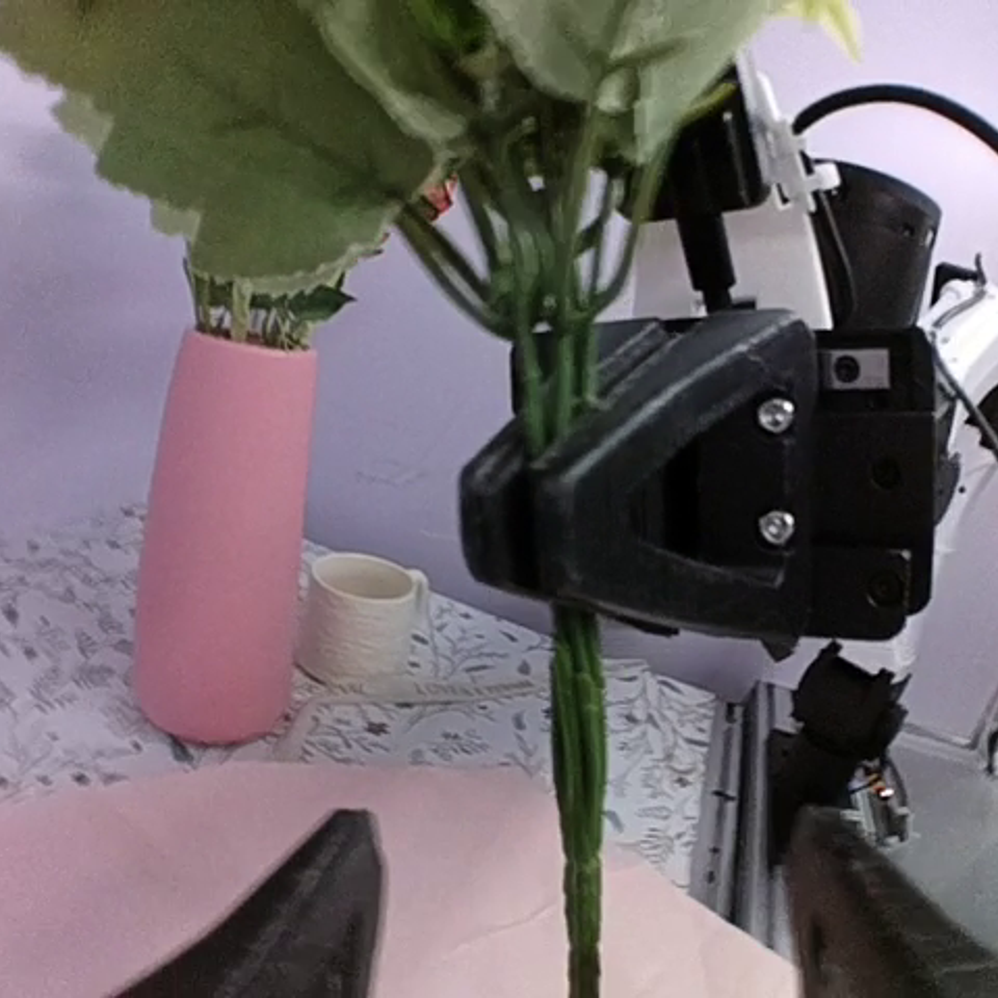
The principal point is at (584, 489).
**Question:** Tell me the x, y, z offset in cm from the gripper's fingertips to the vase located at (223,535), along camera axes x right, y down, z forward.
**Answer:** [-21.4, -2.5, 29.1]

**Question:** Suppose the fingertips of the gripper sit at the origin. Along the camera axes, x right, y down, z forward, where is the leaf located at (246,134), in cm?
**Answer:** [-4.1, -9.4, -2.3]

